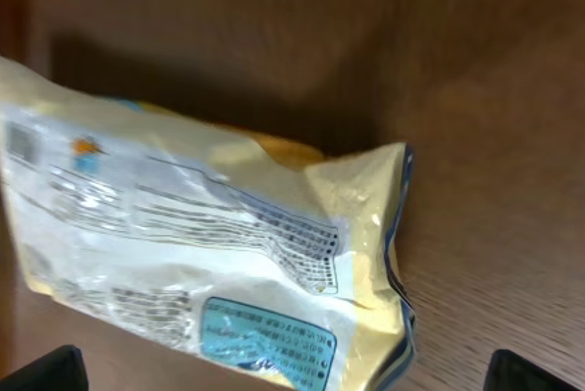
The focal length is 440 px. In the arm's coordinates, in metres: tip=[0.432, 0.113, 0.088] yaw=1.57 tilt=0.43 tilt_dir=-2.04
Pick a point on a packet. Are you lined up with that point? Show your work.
Packet: pixel (203, 234)
Spot straight below the gripper: (349, 277)
Gap right in the picture ~ -0.057 m
Gap up in the picture ~ 0.008 m
Picture right, in the arm's axes = (cos(yaw), sin(yaw)) = (cos(1.57), sin(1.57)) = (0.001, 1.000)
Picture up, in the arm's axes = (-sin(yaw), cos(yaw)) = (-1.000, 0.001)
Move = gap right * picture right + gap up * picture up = -0.057 * (0.001, 1.000) + 0.008 * (-1.000, 0.001) = (-0.008, -0.057) m
Target = tip + move = (0.432, 0.113) + (-0.008, -0.057) = (0.424, 0.056) m
Length of the move = sqrt((-0.008)**2 + (-0.057)**2) = 0.058 m
Lined up (within 0.02 m)? 0.058 >= 0.02, so no
